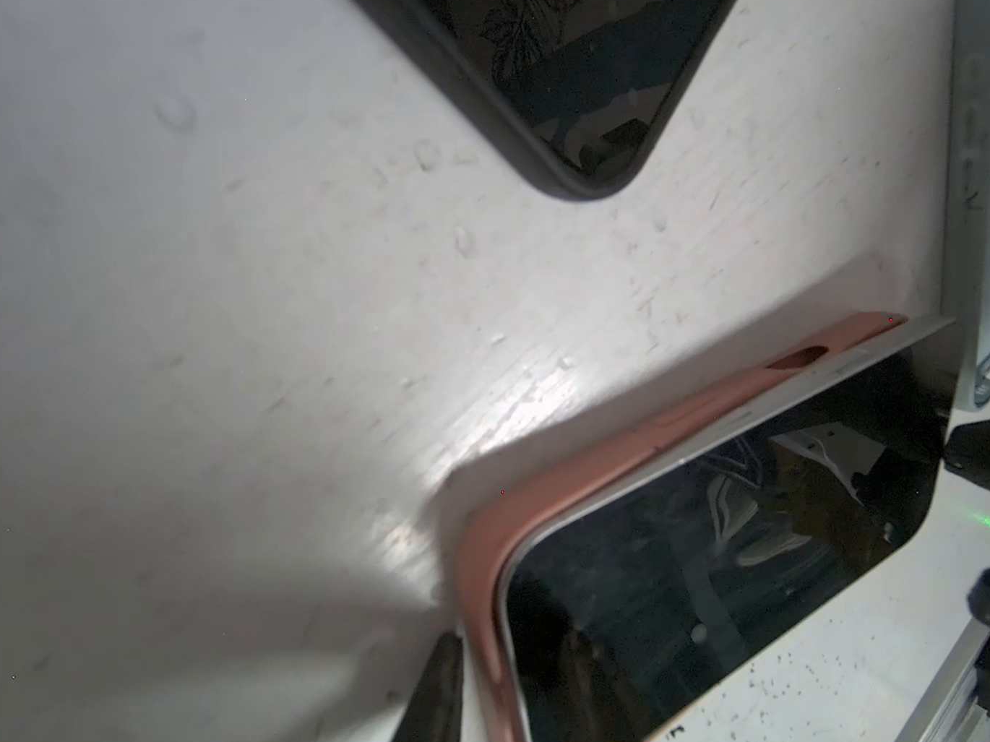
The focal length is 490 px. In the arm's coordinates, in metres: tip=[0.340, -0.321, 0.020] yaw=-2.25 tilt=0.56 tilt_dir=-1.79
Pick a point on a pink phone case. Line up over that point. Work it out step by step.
Pink phone case: pixel (483, 592)
Spot straight below the gripper: (503, 658)
Error right in the picture ≈ -0.007 m
Error up in the picture ≈ 0.018 m
Picture right, in the arm's axes = (cos(yaw), sin(yaw)) = (cos(-2.25), sin(-2.25)) = (-0.628, -0.778)
Picture up, in the arm's axes = (-sin(yaw), cos(yaw)) = (0.778, -0.628)
Move = error right × picture right + error up × picture up = -0.007 × (-0.628, -0.778) + 0.018 × (0.778, -0.628) = (0.018, -0.006) m
New position = tip + move = (0.340, -0.321) + (0.018, -0.006) = (0.358, -0.327) m
Length of the move = √(0.018² + (-0.006)²) = 0.019 m
Lined up before the move (within 0.02 m)? 0.019 < 0.02, so yes
